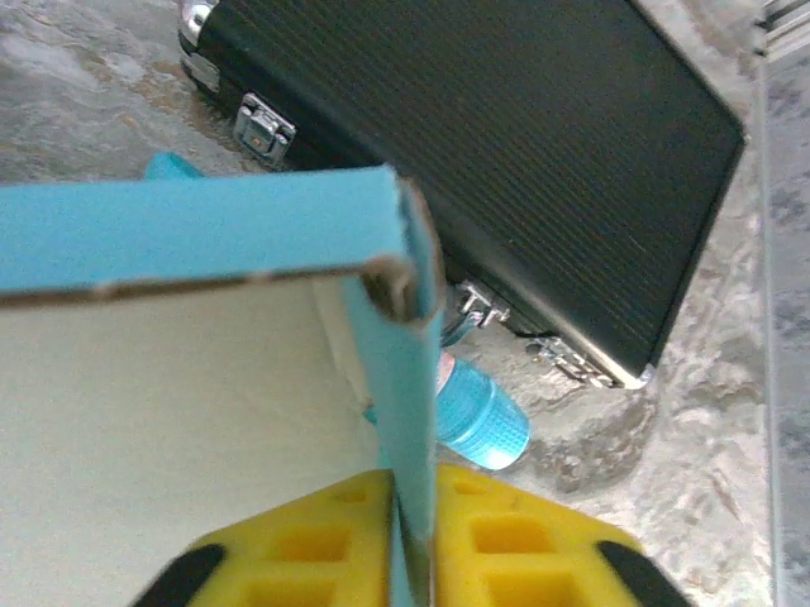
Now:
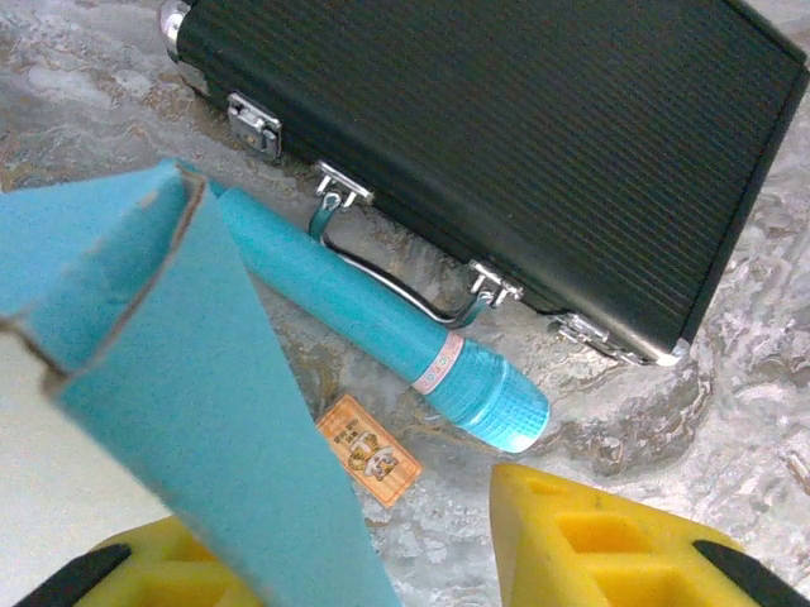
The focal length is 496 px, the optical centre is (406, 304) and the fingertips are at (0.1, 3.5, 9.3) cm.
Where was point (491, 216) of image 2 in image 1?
[493, 239]
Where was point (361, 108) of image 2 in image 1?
[380, 124]
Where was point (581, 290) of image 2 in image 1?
[565, 314]
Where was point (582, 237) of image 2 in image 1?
[570, 264]
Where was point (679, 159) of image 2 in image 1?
[647, 200]
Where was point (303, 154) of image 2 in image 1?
[304, 163]
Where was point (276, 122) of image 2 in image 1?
[292, 127]
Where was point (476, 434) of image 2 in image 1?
[461, 451]
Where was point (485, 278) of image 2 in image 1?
[476, 299]
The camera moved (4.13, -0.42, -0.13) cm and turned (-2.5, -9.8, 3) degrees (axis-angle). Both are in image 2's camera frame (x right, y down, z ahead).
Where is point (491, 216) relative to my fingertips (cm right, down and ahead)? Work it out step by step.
In image 1: (493, 239)
Lens distortion: small
With the camera's turn undone = (493, 239) rotated by (2.5, 9.8, -3) degrees = (581, 206)
Shift in x = 581 - 491 = 90 px
Pixels from centre = 581 - 406 = 175 px
Depth = (focal length * move right - pixels from centre * move ahead) / shift = (496 * 4.13 - 175 * (-0.13)) / 90 = (2048.48 - (-22.75)) / 90 = 2071.23 / 90 = 23.0 cm
Right of the camera = (x - centre x) * depth / focal length = (491 - 406) * 23.0 / 496 = 3.9 cm
Down from the camera = (y - centre y) * depth / focal length = (216 - 304) * 23.0 / 496 = -4.1 cm
From the fingertips = (right, down, depth) - fingertips = (3.9, -4.1, 23.0) - (0.1, 3.5, 9.3) = (3.8, -7.6, 13.7) cm
Between the fingers? no
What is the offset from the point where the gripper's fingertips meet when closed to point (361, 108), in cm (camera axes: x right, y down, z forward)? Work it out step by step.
In image 1: (380, 124)
Lens distortion: small
With the camera's turn undone = (380, 124) rotated by (2.5, 9.8, -3) degrees = (455, 98)
Shift in x = 455 - 361 = 94 px
Pixels from centre = 455 - 406 = 49 px
Depth = (focal length * move right - pixels from centre * move ahead) / shift = (496 * 4.13 - 49 * (-0.13)) / 94 = (2048.48 - (-6.37)) / 94 = 2054.85 / 94 = 21.9 cm
Right of the camera = (x - centre x) * depth / focal length = (361 - 406) * 21.9 / 496 = -2.0 cm
Down from the camera = (y - centre y) * depth / focal length = (108 - 304) * 21.9 / 496 = -8.7 cm
From the fingertips = (right, down, depth) - fingertips = (-2.0, -8.7, 21.9) - (0.1, 3.5, 9.3) = (-2.1, -12.2, 12.6) cm
Between the fingers? no
